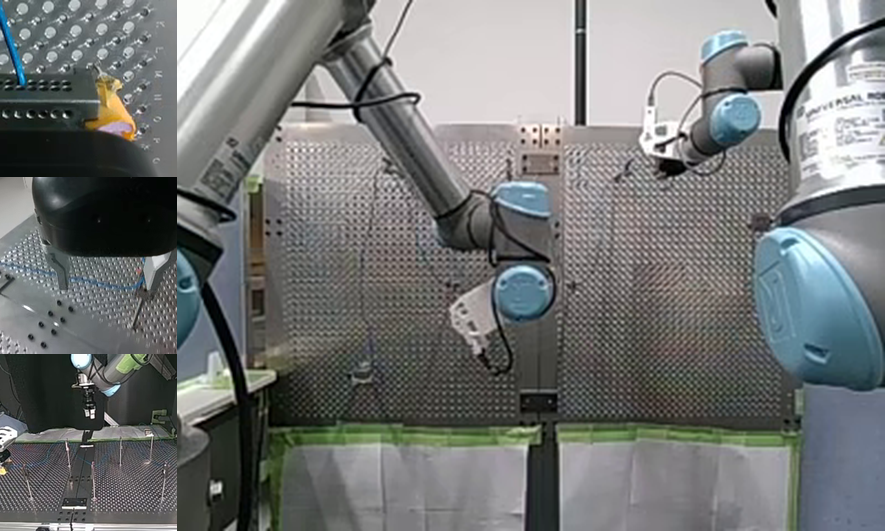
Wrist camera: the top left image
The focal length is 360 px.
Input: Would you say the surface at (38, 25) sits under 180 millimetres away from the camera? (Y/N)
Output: N.
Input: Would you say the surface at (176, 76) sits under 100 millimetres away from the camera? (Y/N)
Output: N.
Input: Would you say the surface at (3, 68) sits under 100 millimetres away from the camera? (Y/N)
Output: N.
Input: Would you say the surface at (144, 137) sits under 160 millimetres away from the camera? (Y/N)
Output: N.
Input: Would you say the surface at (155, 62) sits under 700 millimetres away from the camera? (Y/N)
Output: Y.
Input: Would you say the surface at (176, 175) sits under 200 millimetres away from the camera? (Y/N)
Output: N.
